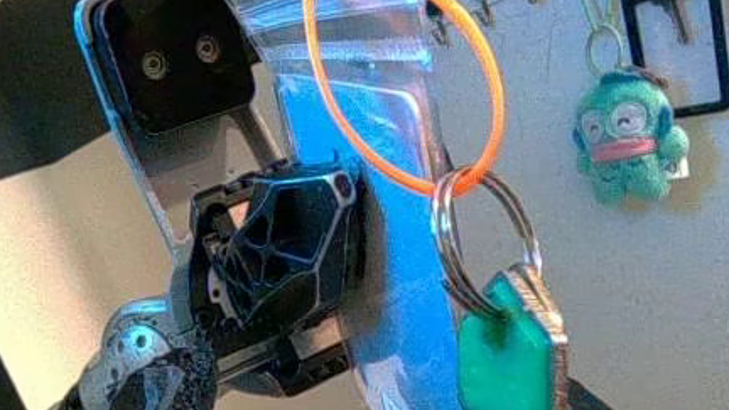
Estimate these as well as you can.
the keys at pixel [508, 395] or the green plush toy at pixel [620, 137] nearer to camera keys
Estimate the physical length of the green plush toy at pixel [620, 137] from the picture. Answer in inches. 3.8
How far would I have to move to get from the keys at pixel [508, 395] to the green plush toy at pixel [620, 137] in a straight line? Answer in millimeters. 469
